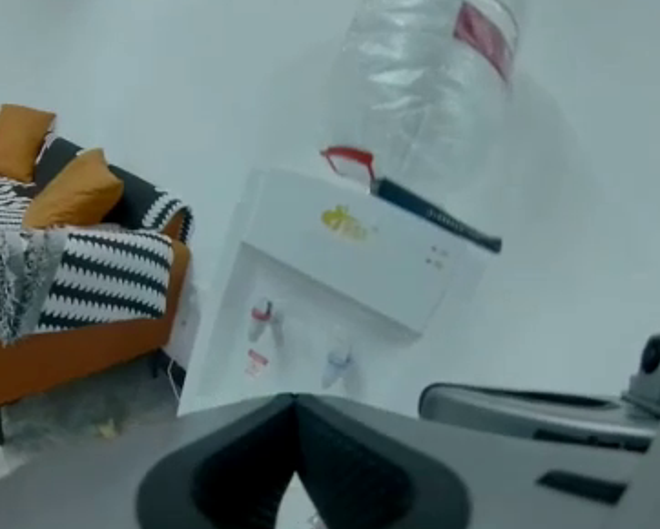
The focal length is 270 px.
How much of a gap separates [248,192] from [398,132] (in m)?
0.198

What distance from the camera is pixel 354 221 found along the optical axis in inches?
11.47

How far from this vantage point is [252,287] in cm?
35.8

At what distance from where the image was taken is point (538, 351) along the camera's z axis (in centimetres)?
50.6

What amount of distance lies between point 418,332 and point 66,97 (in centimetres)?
203.8

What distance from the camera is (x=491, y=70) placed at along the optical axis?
0.286 metres

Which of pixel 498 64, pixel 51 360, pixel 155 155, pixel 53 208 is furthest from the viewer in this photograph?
pixel 155 155

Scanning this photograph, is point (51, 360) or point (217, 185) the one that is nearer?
point (51, 360)

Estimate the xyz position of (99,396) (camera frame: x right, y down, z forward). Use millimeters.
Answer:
(-733, 438, 659)

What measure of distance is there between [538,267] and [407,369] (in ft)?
1.303

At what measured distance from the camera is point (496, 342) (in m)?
0.537

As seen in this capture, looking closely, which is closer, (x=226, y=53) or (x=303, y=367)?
(x=303, y=367)

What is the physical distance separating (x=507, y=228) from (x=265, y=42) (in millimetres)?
783

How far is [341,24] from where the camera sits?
575 mm

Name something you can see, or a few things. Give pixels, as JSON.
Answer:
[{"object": "clear water bottle", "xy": [429, 50]}]

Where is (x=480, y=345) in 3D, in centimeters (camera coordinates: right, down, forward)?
(32.3, 17.2, 54.8)

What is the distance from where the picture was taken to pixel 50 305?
37.8cm

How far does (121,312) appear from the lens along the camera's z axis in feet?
1.795
